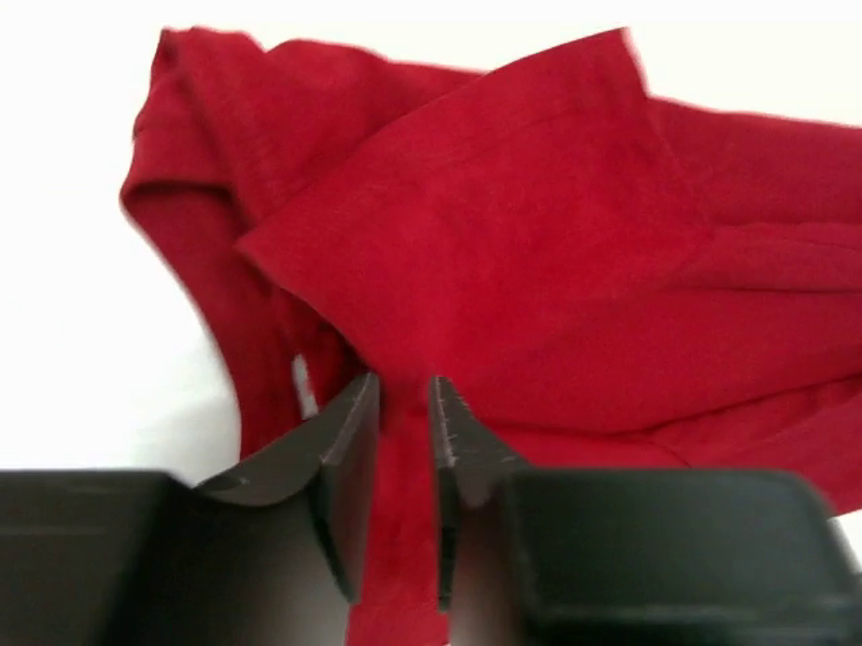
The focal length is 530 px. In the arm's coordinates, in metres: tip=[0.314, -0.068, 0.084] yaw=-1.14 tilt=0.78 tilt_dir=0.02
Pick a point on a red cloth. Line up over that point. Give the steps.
Red cloth: pixel (626, 268)
Spot straight below the gripper: (345, 340)
Gap right in the image ≈ 0.124 m
Gap up in the image ≈ 0.026 m
Image right, in the arm's axes = (cos(yaw), sin(yaw)) = (cos(-1.14), sin(-1.14)) = (0.418, -0.909)
Image up, in the arm's axes = (-sin(yaw), cos(yaw)) = (0.909, 0.418)
Move = gap right × image right + gap up × image up = 0.124 × (0.418, -0.909) + 0.026 × (0.909, 0.418) = (0.075, -0.102) m
New position = tip + move = (0.314, -0.068) + (0.075, -0.102) = (0.389, -0.170) m
Length of the move = √(0.075² + (-0.102)²) = 0.127 m
Lined up to begin with (within 0.02 m)? 0.127 ≥ 0.02, so no
